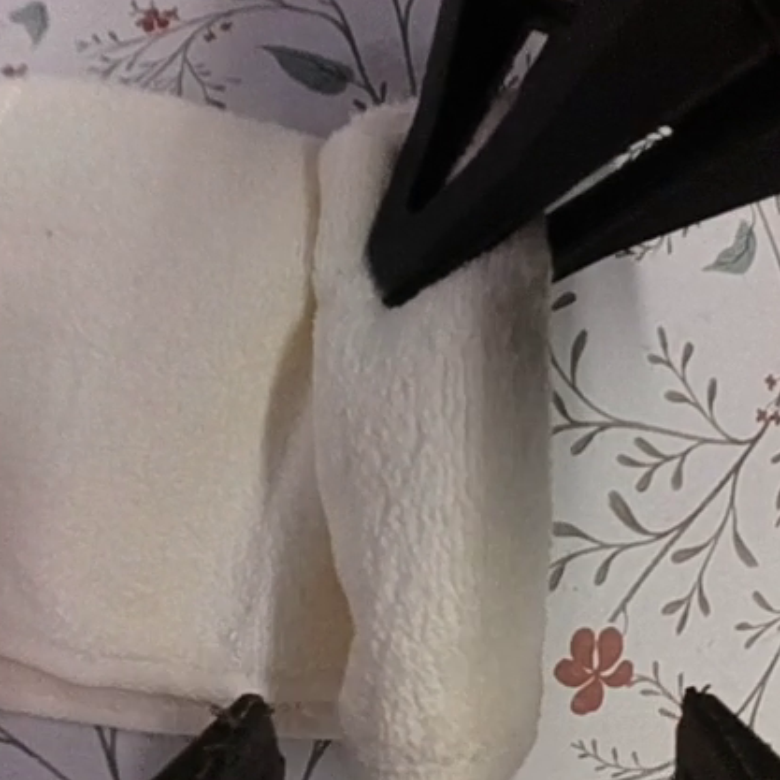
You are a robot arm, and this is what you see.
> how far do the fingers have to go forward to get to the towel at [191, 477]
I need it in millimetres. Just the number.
37
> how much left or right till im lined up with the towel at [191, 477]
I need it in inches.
left: 2.2
